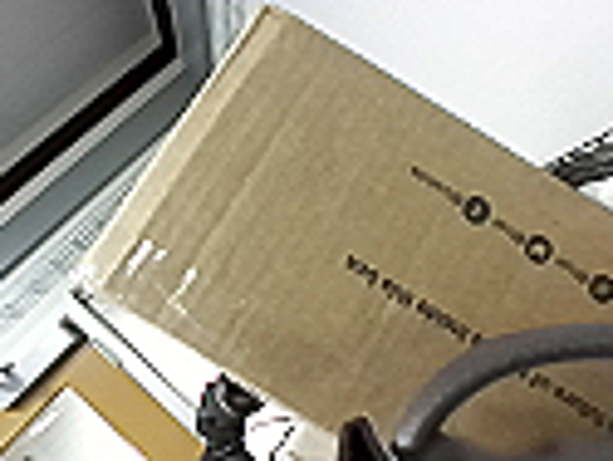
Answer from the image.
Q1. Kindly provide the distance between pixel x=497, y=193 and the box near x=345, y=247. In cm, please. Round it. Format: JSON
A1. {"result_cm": 6}

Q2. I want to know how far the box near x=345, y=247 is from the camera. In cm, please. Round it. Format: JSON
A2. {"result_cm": 15}

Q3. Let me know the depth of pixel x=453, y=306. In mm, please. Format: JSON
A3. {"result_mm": 147}

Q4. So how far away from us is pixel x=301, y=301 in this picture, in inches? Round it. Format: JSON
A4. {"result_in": 6}

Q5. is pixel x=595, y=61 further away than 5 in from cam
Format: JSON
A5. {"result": true}

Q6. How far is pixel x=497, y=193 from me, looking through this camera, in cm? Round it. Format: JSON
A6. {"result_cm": 15}

